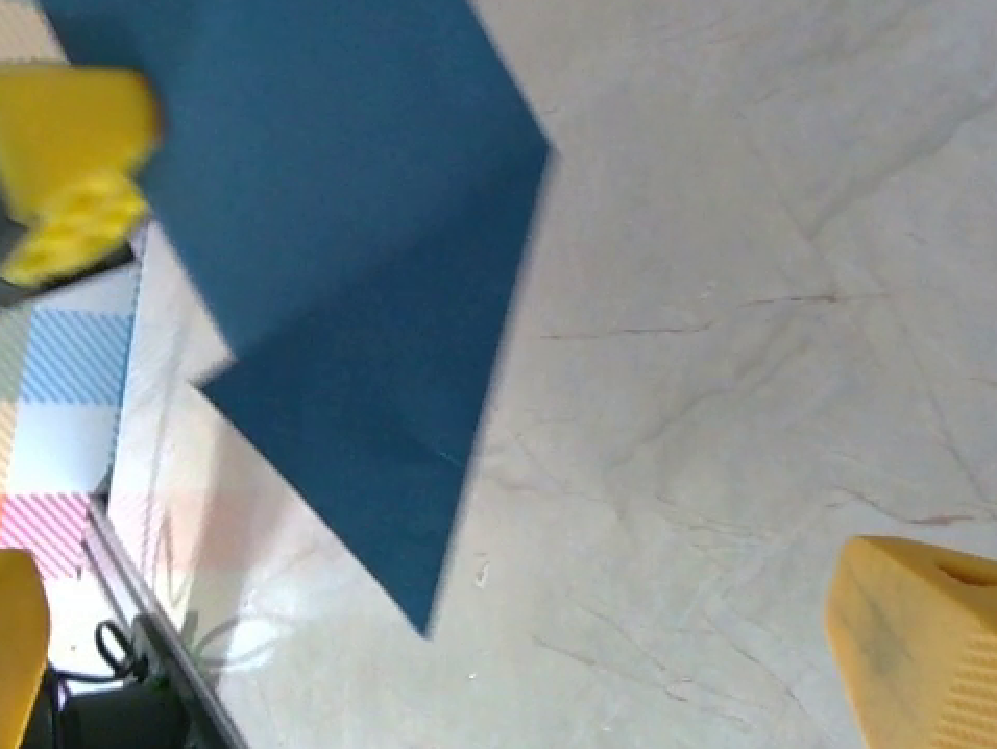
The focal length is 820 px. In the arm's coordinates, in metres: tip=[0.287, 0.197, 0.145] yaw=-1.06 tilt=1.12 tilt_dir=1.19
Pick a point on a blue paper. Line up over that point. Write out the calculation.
Blue paper: at (345, 174)
Spot straight below the gripper: (952, 562)
Gap right in the picture ≈ -0.056 m
Gap up in the picture ≈ 0.080 m
Picture right, in the arm's axes = (cos(yaw), sin(yaw)) = (cos(-1.06), sin(-1.06)) = (0.489, -0.872)
Picture up, in the arm's axes = (-sin(yaw), cos(yaw)) = (0.872, 0.489)
Move = gap right * picture right + gap up * picture up = -0.056 * (0.489, -0.872) + 0.080 * (0.872, 0.489) = (0.042, 0.088) m
Target = tip + move = (0.287, 0.197) + (0.042, 0.088) = (0.329, 0.285) m
Distance to move = sqrt(0.042^2 + 0.088^2) = 0.098 m
Lined up to begin with (within 0.02 m)? 0.098 >= 0.02, so no
